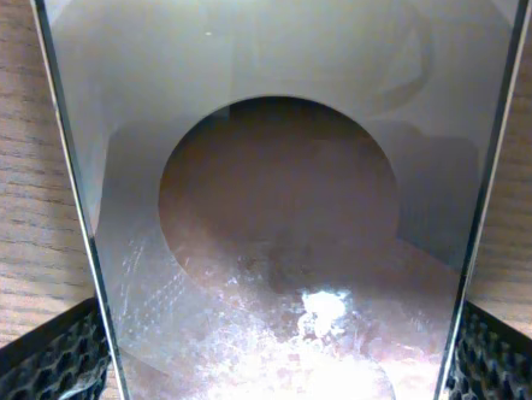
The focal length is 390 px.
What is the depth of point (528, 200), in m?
0.083
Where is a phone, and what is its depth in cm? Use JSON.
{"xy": [282, 94], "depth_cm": 7.2}
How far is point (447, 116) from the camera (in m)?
0.075
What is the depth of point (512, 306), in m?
0.093
